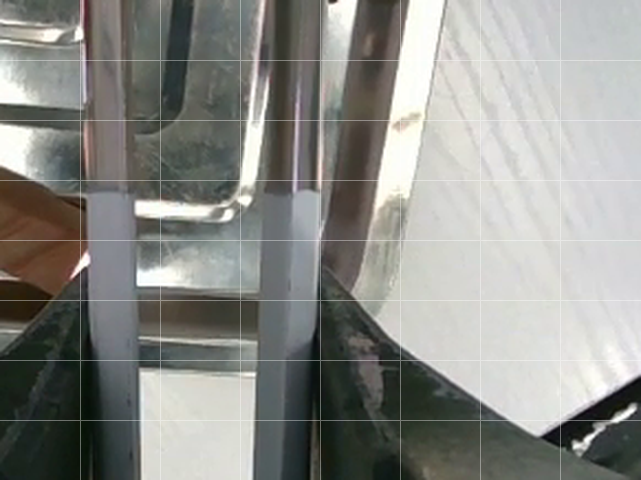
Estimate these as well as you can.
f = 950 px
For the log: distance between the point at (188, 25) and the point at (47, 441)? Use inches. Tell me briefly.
approx 6.8 in

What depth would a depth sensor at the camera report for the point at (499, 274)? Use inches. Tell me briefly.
Depth: 11.2 in.

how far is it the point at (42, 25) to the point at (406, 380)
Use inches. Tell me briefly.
Somewhere around 6.6 in.

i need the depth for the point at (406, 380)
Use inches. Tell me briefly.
Close to 3.9 in.

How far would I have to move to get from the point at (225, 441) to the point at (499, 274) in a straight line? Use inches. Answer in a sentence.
I get 3.7 in.

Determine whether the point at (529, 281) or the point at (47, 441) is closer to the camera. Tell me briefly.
The point at (47, 441), it seems.

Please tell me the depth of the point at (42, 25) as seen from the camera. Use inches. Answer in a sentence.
The point at (42, 25) sits about 9.1 in away.

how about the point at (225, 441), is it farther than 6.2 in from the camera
yes

